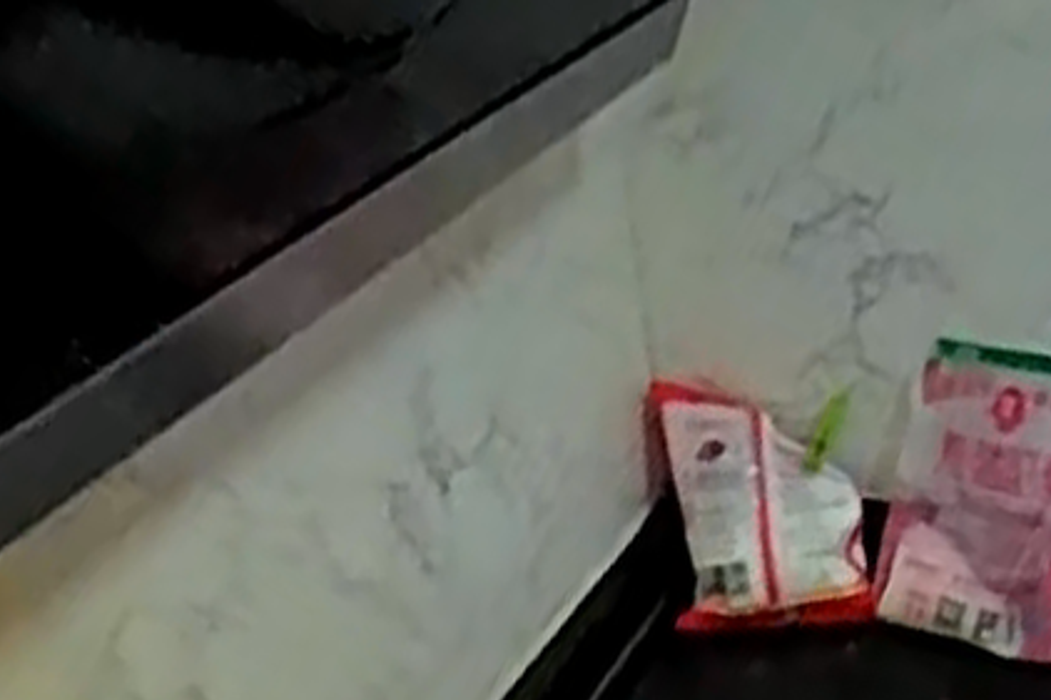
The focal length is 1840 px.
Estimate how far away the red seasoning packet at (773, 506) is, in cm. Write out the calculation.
Edge pixels: (712, 390), (712, 633)
Physical span ≈ 17.3 cm
Span in the image = 633 - 390 = 243 px
Depth = focal length · physical span / span in the image = 1840 · 17.3 / 243 = 131.0 cm
